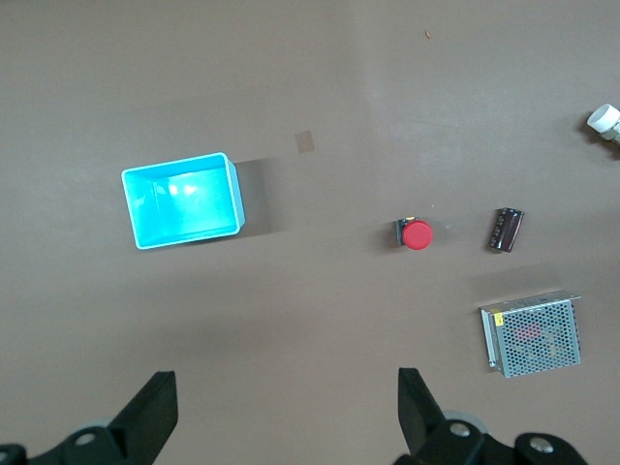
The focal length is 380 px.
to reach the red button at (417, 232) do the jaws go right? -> Yep
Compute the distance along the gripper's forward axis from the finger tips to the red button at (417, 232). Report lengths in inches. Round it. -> Approximately 13 inches
